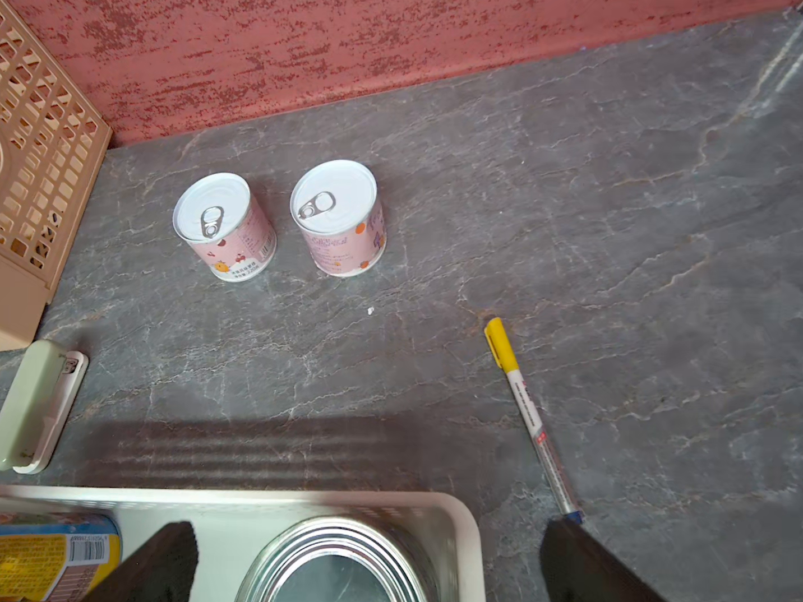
The yellow-capped pen at (494, 330) is at a depth of 29.6 cm.
To line up with the yellow-capped pen at (494, 330), the gripper must shift right.
